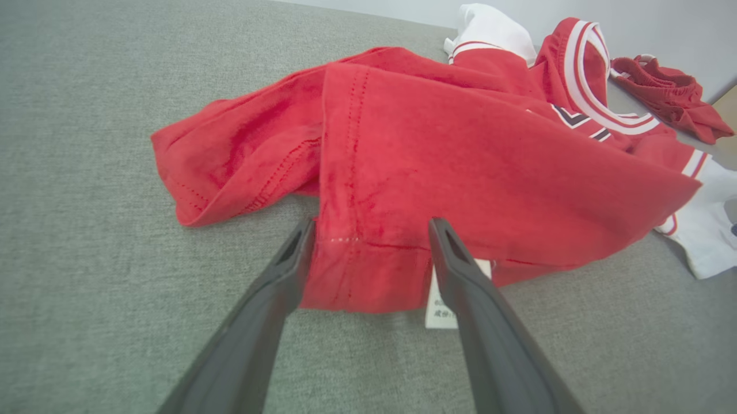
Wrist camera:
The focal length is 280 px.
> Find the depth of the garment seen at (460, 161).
5.2 in
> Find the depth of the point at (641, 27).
25.6 in
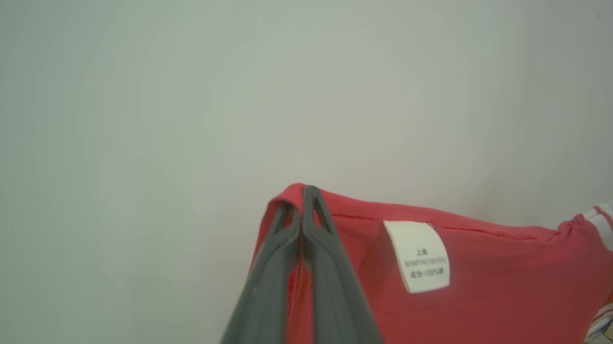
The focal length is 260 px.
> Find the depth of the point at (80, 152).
7.7 in
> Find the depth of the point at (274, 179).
10.7 in
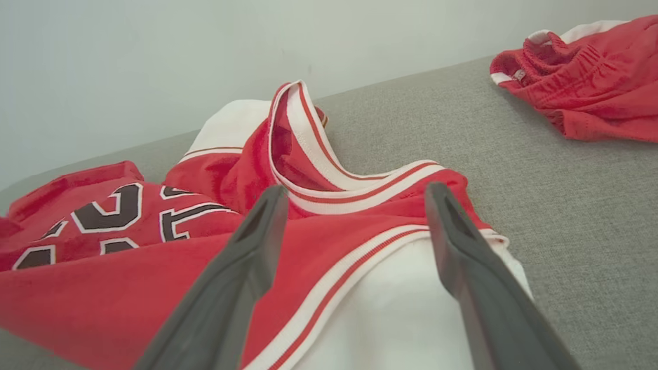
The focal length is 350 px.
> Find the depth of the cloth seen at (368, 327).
6.2 in
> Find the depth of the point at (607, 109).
8.0 in
